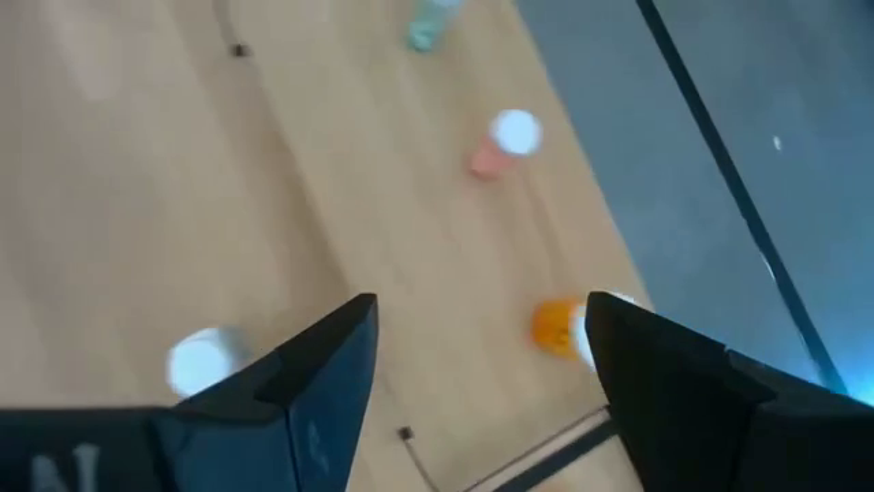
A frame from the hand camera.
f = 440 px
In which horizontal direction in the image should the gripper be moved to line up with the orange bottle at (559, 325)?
right
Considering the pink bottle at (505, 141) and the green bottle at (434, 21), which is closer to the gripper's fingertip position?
the pink bottle
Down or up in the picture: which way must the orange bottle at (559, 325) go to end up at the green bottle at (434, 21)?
up
